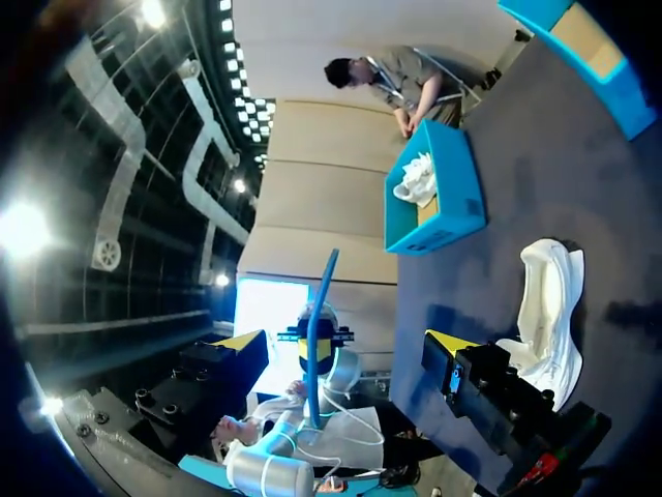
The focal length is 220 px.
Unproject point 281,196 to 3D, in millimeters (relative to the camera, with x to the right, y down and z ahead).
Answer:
(-733, -668, 2371)

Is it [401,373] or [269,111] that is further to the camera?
[269,111]

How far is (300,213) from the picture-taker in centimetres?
238.9

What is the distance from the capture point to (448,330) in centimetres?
55.2

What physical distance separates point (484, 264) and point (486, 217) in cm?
11.2

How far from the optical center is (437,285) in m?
0.650

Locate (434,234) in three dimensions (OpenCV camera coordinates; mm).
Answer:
(235, -53, 542)

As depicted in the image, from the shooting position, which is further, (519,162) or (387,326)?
(387,326)

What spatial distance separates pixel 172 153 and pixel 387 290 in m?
4.820

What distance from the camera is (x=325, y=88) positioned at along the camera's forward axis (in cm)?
139.8

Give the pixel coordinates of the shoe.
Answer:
(548, 311)

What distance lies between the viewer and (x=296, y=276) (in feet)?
6.445

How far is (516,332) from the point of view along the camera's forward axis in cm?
30.9

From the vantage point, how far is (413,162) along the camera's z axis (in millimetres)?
623

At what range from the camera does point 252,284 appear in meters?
1.795

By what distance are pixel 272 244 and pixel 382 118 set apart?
2.031 meters

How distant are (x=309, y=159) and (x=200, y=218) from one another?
3.979 meters

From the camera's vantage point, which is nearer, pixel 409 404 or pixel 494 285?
pixel 494 285
